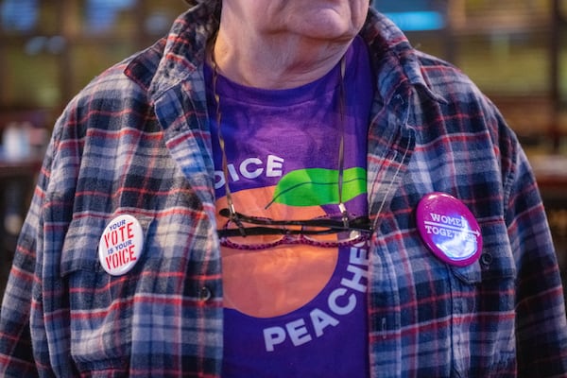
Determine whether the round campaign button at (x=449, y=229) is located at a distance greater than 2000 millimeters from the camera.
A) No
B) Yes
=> A)
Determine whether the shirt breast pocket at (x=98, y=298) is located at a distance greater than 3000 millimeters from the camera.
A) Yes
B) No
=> B)
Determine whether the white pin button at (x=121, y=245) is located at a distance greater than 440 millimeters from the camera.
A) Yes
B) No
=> A)
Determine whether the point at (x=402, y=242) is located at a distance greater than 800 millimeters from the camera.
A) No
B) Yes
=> B)
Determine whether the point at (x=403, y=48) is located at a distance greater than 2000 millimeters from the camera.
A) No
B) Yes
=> A)
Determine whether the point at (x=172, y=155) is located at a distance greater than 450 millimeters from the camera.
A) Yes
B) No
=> A)
